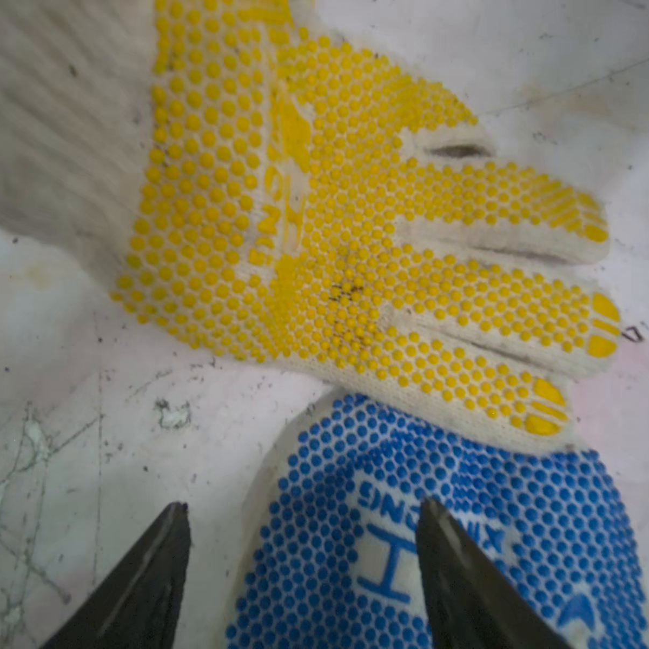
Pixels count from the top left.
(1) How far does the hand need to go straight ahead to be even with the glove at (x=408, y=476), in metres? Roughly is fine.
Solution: 0.02 metres.
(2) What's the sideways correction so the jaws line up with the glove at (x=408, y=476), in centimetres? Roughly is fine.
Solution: Right by 3 centimetres.
